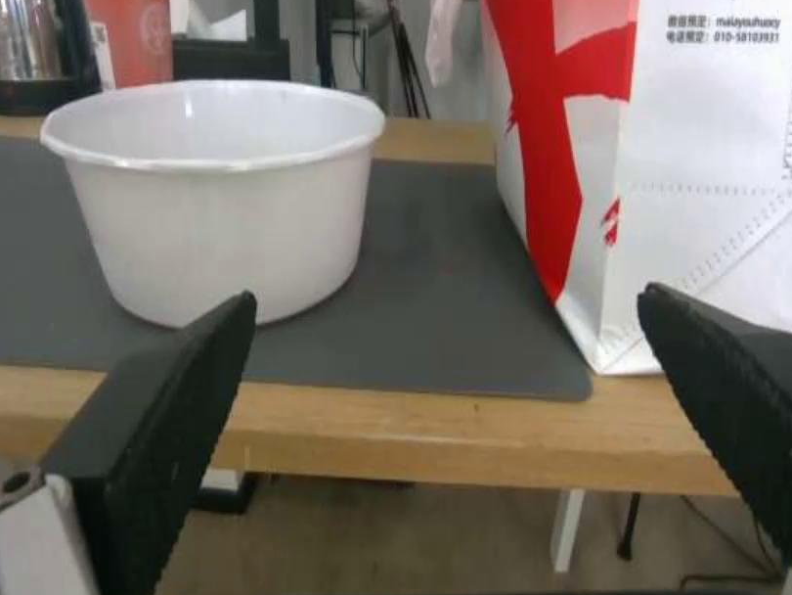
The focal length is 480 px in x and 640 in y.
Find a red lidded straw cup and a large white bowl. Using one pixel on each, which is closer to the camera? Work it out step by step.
Red lidded straw cup: at (126, 9), depth ≈ 44.6 cm
Large white bowl: at (215, 193), depth ≈ 26.7 cm
Compare the depths: 26.7 < 44.6
Closer: large white bowl
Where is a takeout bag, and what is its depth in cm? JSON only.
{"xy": [699, 114], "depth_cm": 25.8}
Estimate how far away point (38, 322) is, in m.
0.31
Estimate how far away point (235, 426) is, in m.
0.25
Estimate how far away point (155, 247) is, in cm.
28.1
